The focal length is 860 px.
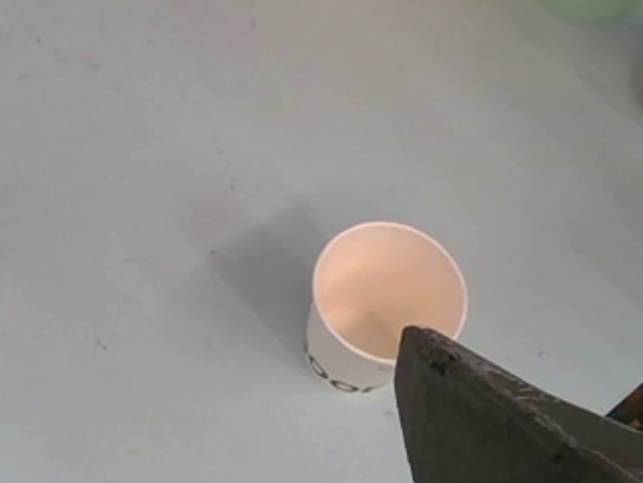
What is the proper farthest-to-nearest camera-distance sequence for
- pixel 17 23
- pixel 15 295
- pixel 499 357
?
pixel 17 23, pixel 499 357, pixel 15 295

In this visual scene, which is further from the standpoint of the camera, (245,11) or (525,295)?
(245,11)

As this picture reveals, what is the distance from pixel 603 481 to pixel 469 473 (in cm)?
3.4

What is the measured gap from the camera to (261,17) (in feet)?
2.362

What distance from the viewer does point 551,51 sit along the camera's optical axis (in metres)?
0.755

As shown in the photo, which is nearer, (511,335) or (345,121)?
(511,335)

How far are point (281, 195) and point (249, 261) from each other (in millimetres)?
61

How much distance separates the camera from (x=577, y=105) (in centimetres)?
73.4

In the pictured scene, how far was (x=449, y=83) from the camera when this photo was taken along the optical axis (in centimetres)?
72.2

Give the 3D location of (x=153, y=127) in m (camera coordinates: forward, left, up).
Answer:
(0.654, 0.131, 0.088)

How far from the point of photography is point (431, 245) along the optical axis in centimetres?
52.9

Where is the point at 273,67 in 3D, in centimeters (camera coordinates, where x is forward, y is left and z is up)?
(69.9, 4.2, 14.0)

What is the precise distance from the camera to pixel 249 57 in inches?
27.55

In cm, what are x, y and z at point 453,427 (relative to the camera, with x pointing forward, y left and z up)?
(12.6, -1.8, -2.6)

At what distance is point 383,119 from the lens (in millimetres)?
696

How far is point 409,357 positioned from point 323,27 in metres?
0.613

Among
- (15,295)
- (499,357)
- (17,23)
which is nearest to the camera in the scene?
(15,295)

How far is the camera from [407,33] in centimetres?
73.9

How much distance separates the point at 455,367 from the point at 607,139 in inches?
25.07

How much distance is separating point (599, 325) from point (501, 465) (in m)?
0.568

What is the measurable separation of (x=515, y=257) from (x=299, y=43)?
0.787ft

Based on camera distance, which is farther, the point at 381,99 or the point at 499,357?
the point at 381,99

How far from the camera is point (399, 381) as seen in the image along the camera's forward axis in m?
0.152
